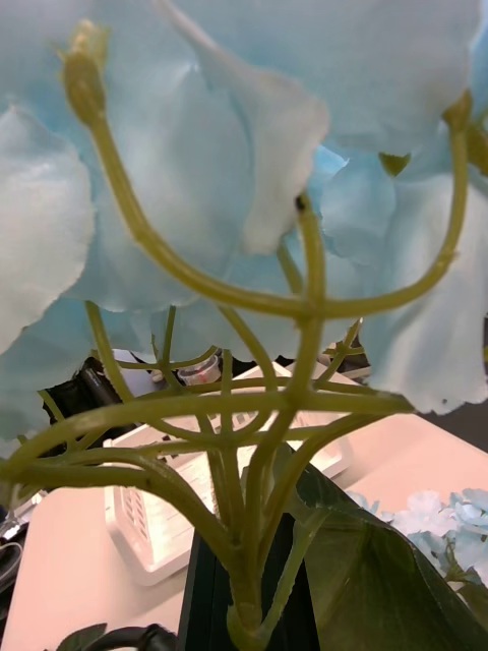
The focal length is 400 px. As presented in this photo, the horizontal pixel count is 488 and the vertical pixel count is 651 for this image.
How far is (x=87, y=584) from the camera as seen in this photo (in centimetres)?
61.7

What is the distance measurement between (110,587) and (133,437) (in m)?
0.247

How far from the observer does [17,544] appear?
5.535 ft

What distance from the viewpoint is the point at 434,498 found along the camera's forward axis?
1.331 ft

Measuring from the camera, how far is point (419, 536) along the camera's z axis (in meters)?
0.375

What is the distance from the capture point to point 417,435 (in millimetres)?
656

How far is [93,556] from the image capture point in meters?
0.665

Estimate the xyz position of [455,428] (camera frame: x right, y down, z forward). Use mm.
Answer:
(350, 165, 640)

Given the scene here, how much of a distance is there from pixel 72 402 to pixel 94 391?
7.8 centimetres

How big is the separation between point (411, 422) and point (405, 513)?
12.22 inches

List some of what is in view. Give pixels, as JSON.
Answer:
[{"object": "blue flower", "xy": [204, 183]}]

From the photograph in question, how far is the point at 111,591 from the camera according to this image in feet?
1.931

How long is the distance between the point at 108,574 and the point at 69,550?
0.408 feet

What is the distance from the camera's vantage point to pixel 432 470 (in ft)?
1.906

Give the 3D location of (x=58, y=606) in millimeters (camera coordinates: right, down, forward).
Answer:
(-272, 422, 596)
